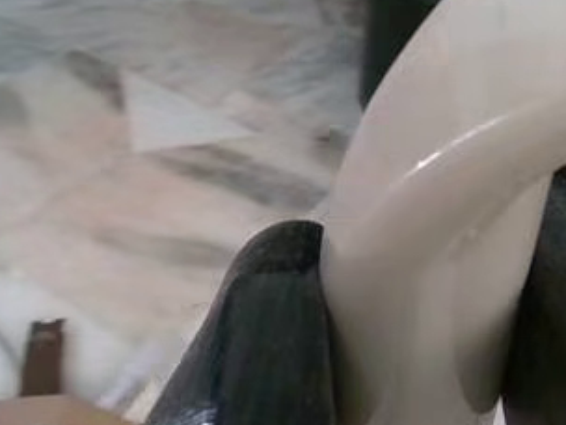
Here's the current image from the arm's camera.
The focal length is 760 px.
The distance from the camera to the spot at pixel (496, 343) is 2.9 inches.
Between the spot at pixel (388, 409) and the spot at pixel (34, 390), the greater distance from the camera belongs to the spot at pixel (34, 390).
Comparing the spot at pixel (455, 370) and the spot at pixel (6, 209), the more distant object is the spot at pixel (6, 209).
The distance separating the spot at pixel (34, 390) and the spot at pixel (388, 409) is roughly 33.2 inches.
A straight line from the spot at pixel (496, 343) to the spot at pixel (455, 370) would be 0.2 inches long.
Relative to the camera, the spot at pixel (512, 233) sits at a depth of 2.6 inches.
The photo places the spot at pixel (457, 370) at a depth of 2.9 inches.
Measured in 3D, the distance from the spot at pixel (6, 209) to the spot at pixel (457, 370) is 43.4 inches.
